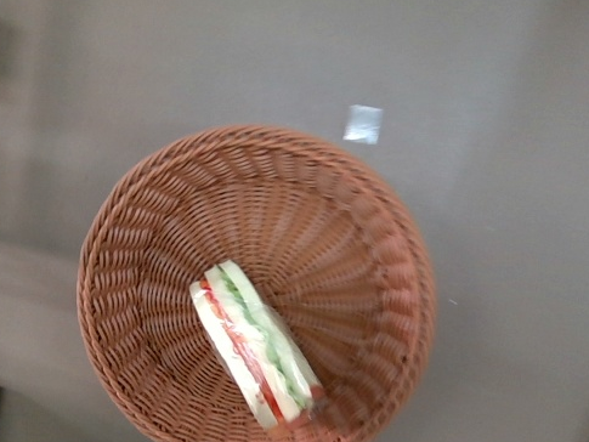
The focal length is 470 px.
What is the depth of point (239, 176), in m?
0.406
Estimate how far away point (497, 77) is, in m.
0.390
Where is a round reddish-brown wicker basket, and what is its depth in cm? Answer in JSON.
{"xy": [139, 241], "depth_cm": 41.4}
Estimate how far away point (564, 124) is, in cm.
39.3
